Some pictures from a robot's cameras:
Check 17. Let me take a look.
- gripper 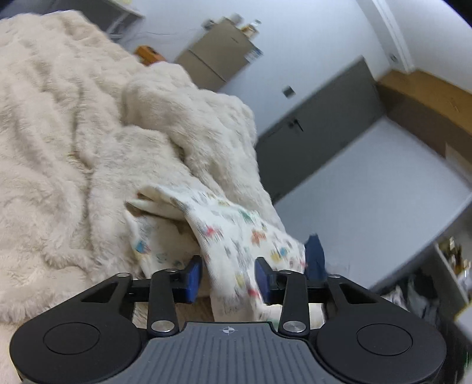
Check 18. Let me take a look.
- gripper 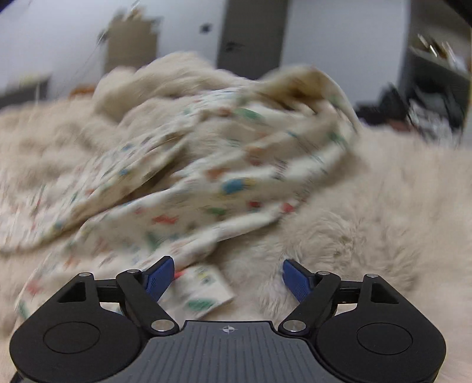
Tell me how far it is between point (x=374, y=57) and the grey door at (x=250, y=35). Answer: 1.18 m
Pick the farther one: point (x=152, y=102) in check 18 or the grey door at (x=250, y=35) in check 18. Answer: the grey door at (x=250, y=35) in check 18
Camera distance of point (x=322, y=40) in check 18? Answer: 1.48 m
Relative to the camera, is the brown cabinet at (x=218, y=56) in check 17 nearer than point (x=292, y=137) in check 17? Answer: yes
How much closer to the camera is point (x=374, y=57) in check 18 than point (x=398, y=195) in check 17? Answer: 0.36 m
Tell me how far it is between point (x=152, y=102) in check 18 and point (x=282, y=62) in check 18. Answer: 2.17 m
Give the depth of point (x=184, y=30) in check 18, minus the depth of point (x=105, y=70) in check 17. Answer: 0.88 m
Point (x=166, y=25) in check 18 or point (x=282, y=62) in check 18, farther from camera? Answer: point (x=282, y=62) in check 18
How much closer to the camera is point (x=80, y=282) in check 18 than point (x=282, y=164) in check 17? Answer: 2.07 m
